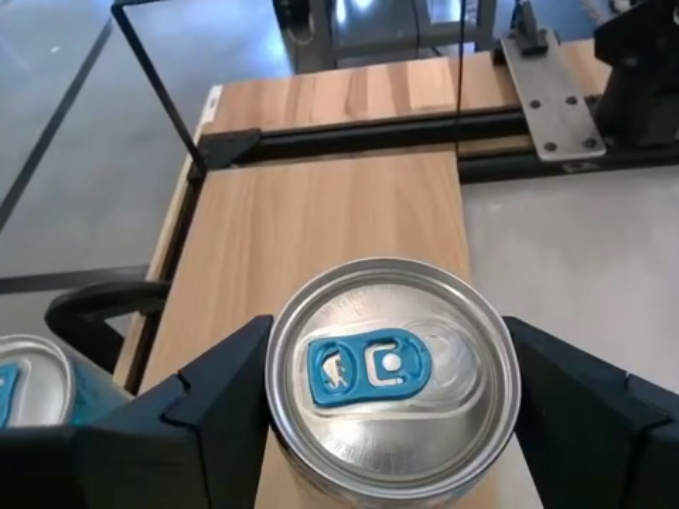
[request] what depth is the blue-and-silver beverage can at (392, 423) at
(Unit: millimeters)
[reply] About 99 millimeters from the camera.
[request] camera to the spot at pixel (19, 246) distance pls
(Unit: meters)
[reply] Somewhere near 1.629 meters.
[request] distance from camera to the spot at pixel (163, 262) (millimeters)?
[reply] The depth is 336 millimeters.
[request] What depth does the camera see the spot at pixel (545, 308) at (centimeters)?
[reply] The depth is 29.4 centimeters.
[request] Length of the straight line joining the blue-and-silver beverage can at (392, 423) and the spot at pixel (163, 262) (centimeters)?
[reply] Roughly 27.8 centimeters.
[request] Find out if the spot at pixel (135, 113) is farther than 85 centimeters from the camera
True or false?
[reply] true
